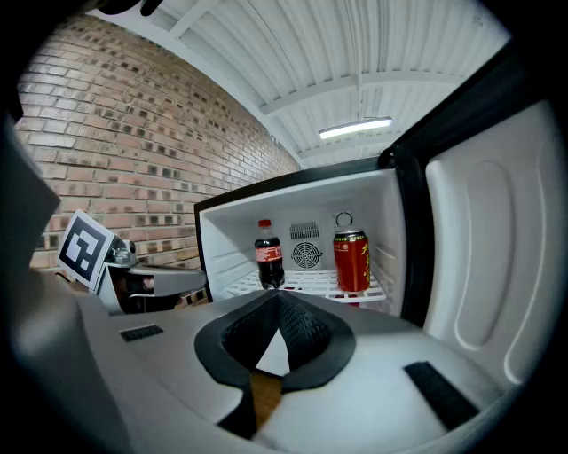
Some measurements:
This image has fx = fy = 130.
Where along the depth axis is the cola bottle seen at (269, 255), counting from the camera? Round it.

approximately 11in

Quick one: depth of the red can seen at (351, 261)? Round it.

approximately 8in

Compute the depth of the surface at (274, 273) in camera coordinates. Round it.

approximately 11in

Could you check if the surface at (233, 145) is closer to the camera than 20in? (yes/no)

no

